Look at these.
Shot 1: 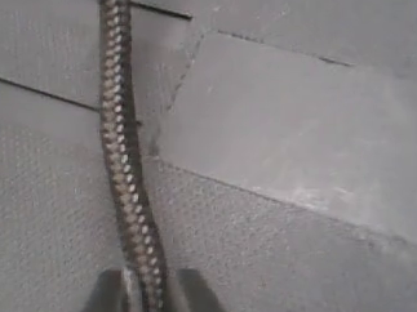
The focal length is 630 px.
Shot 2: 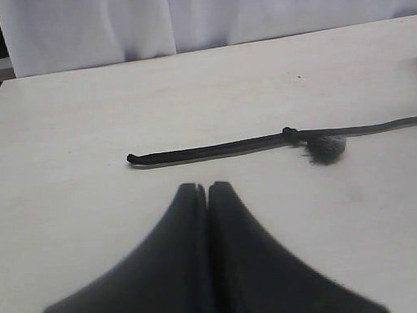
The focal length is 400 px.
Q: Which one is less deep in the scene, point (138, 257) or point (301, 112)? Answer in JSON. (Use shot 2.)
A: {"result": "point (138, 257)"}
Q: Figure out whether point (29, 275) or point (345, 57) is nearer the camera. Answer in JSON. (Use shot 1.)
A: {"result": "point (29, 275)"}
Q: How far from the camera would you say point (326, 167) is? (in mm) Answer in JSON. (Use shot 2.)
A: {"result_mm": 399}
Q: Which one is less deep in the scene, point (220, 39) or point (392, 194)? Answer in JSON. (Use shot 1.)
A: {"result": "point (392, 194)"}
